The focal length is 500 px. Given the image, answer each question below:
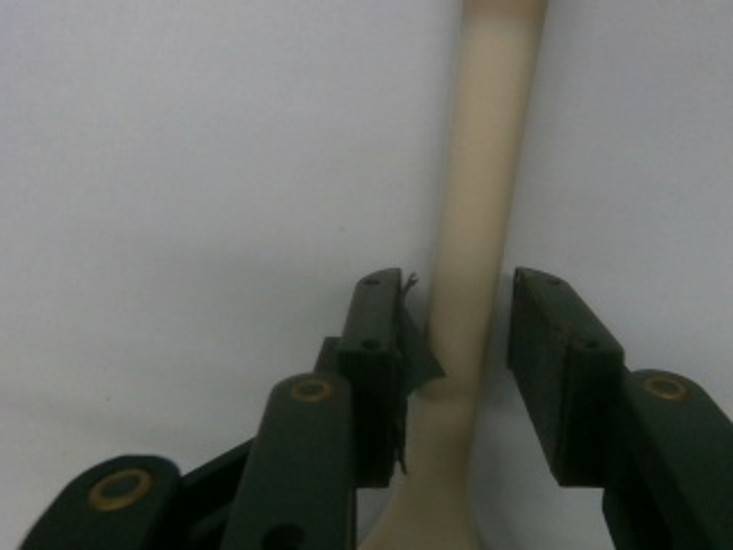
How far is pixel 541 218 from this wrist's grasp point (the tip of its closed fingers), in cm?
3.3

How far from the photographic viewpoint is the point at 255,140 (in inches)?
4.70

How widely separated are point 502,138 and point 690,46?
2.38 inches

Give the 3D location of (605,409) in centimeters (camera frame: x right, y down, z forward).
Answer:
(3.5, 2.0, 7.0)

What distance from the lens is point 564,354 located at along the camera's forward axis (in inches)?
2.77

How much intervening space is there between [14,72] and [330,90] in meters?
0.078

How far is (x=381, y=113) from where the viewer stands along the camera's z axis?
0.115 metres

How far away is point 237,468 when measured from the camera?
68mm

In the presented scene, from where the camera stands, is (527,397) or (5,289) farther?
(5,289)

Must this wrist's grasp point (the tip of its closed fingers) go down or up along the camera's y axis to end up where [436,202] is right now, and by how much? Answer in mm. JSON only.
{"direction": "up", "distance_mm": 23}

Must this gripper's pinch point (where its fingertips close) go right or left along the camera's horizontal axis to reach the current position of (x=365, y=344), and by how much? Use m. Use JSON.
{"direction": "left", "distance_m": 0.019}

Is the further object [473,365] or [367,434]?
[473,365]

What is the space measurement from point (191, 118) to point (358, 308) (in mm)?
69

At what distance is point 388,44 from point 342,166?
29 millimetres

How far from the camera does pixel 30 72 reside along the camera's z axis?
0.128 metres

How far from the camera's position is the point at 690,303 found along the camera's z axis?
11.8cm

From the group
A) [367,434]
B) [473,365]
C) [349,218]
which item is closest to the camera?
[367,434]

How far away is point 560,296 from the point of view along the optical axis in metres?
0.085

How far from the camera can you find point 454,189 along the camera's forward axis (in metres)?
0.093

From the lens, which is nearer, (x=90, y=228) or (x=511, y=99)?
(x=511, y=99)

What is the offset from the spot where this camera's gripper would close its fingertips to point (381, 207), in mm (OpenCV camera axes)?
(-15, -22, 7)

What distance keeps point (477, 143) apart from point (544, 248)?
41 mm

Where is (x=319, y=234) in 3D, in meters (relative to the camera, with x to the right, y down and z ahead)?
(-0.011, -0.010, 0.120)

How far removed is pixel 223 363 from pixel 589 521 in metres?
0.107

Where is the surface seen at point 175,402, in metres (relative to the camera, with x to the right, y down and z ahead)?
(-0.047, 0.031, 0.126)

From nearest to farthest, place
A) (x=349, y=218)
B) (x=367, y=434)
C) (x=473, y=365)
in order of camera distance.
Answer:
(x=367, y=434) → (x=473, y=365) → (x=349, y=218)

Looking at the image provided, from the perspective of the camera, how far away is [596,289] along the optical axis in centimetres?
12.1
